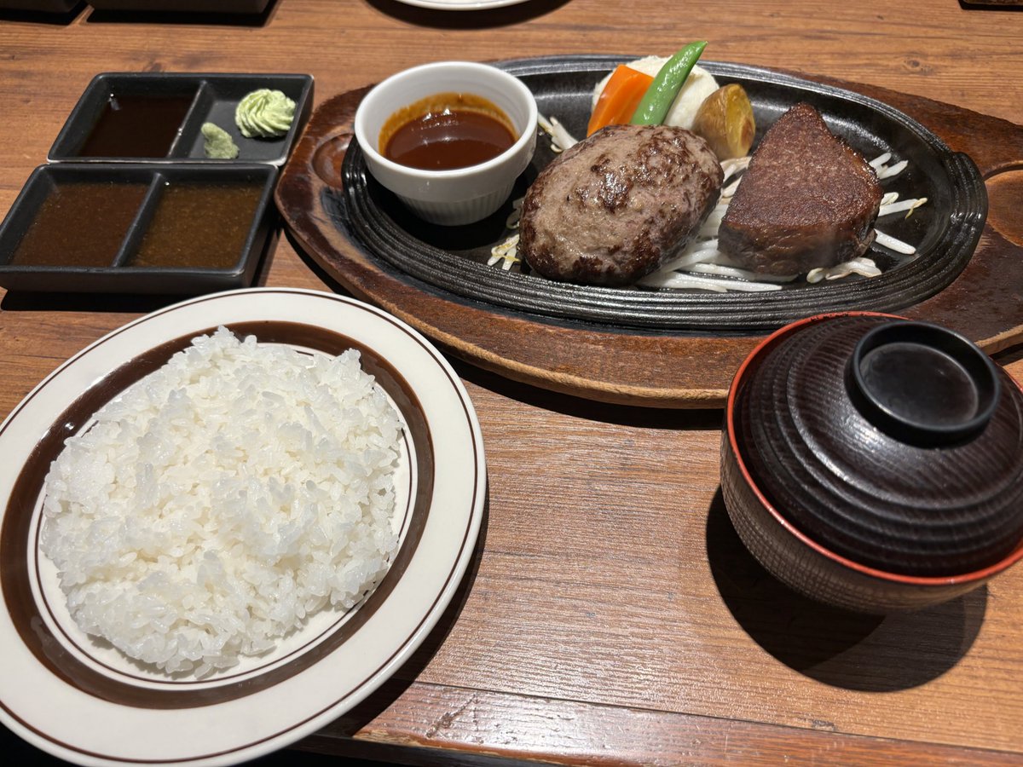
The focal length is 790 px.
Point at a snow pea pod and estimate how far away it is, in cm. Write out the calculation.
Pixel: (667, 85)
Edges: (639, 123), (701, 40)
Span in pixels = √((701 − 639)² + (123 − 40)²) = 104 px
Real span ≈ 4.7 cm
Distance = focal length × real span / span in pixels = 790 × 4.7 / 104 = 35.7 cm
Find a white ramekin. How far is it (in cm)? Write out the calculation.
Pixel: (457, 182)
Edges: (355, 117), (528, 162)
Span in pixels = √((528 − 355)² + (162 − 117)²) = 179 px
Real span ≈ 7.9 cm
Distance = focal length × real span / span in pixels = 790 × 7.9 / 179 = 34.9 cm
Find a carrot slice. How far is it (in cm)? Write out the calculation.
Pixel: (619, 98)
Edges: (588, 135), (640, 72)
Span in pixels = √((640 − 588)² + (135 − 72)²) = 82 px
Real span ≈ 3.8 cm
Distance = focal length × real span / span in pixels = 790 × 3.8 / 82 = 36.6 cm
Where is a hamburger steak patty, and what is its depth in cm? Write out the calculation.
Pixel: (619, 204)
Edges: (523, 254), (713, 155)
Span in pixels = √((713 − 523)² + (254 − 155)²) = 214 px
Real span ≈ 8.4 cm
Distance = focal length × real span / span in pixels = 790 × 8.4 / 214 = 31.0 cm
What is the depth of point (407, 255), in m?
0.326
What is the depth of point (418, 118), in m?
0.376
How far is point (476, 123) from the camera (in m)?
0.374
